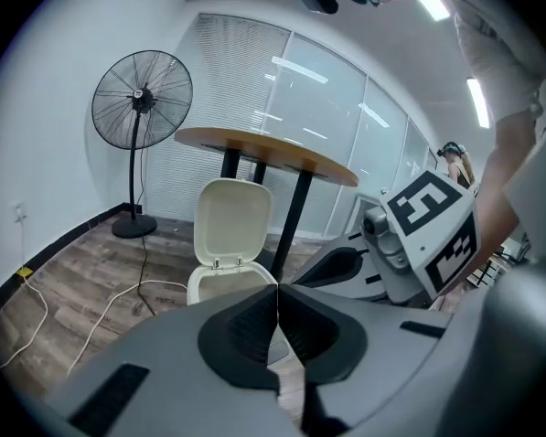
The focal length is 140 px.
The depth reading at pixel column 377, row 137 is 5.2 ft.
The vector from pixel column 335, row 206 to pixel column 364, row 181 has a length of 2.0 ft.
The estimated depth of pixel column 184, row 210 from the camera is 4.6 ft.
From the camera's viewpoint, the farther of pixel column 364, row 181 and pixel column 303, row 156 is pixel column 364, row 181.
